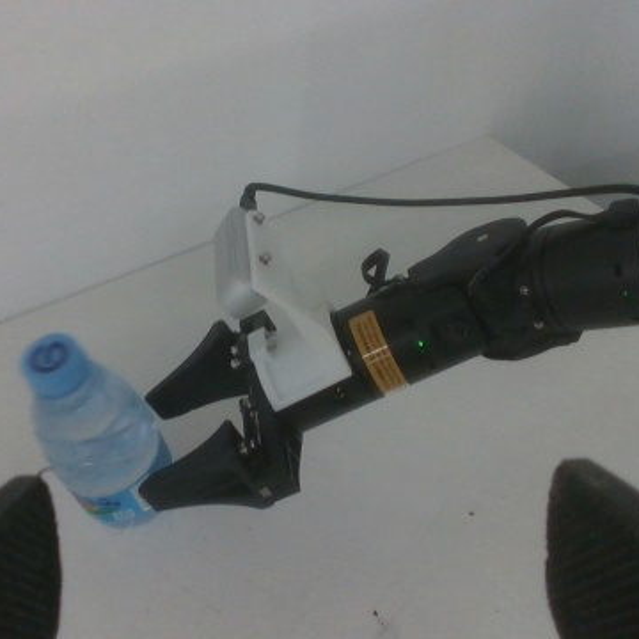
Along the camera's viewing axis, the bottle at column 105, row 449 is eighteen inches out.
The left/right gap between the gripper fingers and the bottle at column 105, row 449 measures four inches left.
